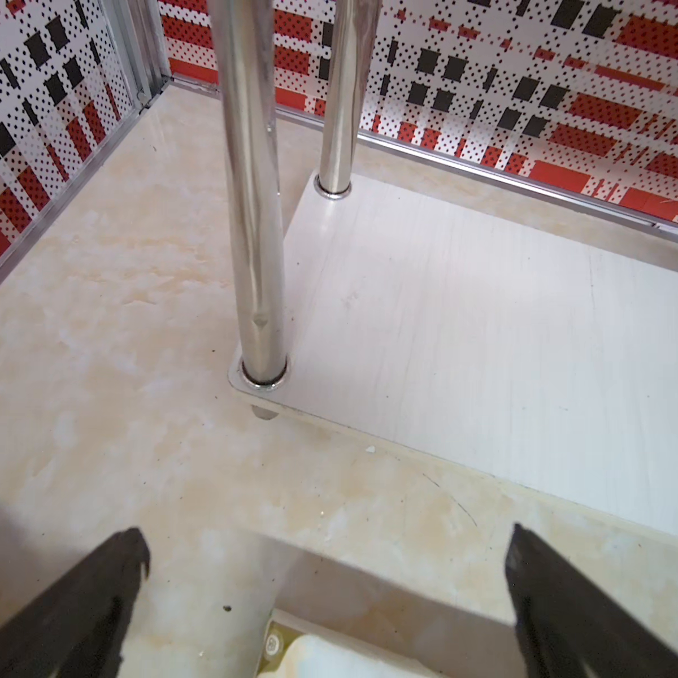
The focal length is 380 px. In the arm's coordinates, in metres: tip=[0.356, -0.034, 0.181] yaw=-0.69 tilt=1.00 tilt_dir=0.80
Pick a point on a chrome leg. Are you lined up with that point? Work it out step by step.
Chrome leg: pixel (338, 133)
Where the gripper would land, going straight down: (286, 564)
Offset right in the image: about 0.020 m
Offset up in the image: about 0.241 m
Image right, in the arm's axes = (cos(yaw), sin(yaw)) = (cos(-0.69), sin(-0.69)) = (0.771, -0.637)
Image up, in the arm's axes = (-sin(yaw), cos(yaw)) = (0.637, 0.771)
Move = offset right * image right + offset up * image up = 0.020 * (0.771, -0.637) + 0.241 * (0.637, 0.771) = (0.169, 0.173) m
New position = tip + move = (0.356, -0.034) + (0.169, 0.173) = (0.525, 0.139) m
Distance to move = sqrt(0.169^2 + 0.173^2) = 0.242 m
Lined up (within 0.02 m)? 0.242 >= 0.02, so no
